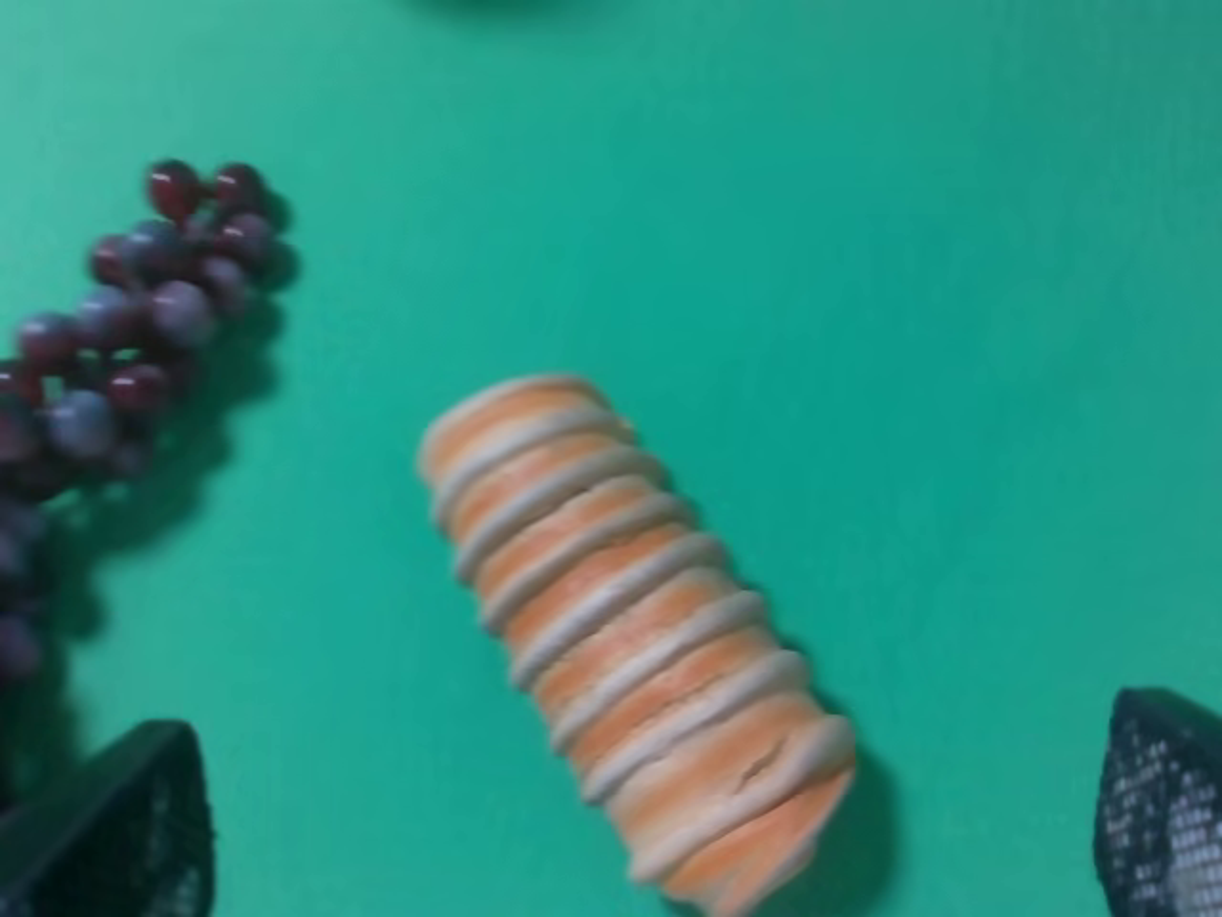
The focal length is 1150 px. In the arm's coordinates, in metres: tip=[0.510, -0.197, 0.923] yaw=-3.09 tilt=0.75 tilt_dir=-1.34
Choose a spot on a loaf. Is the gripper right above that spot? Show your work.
Loaf: at (631, 633)
Spot straight below the gripper: (733, 828)
Offset right in the image ≈ -0.023 m
Offset up in the image ≈ 0.045 m
Image right, in the arm's axes = (cos(yaw), sin(yaw)) = (cos(-3.09), sin(-3.09)) = (-0.999, -0.052)
Image up, in the arm's axes = (-sin(yaw), cos(yaw)) = (0.052, -0.999)
Move = offset right · image right + offset up · image up = -0.023 · (-0.999, -0.052) + 0.045 · (0.052, -0.999) = (0.025, -0.044) m
New position = tip + move = (0.510, -0.197) + (0.025, -0.044) = (0.535, -0.241) m
Distance to move = √(0.025² + (-0.044)²) = 0.051 m
Lined up (within 0.02 m)? 0.051 ≥ 0.02, so no
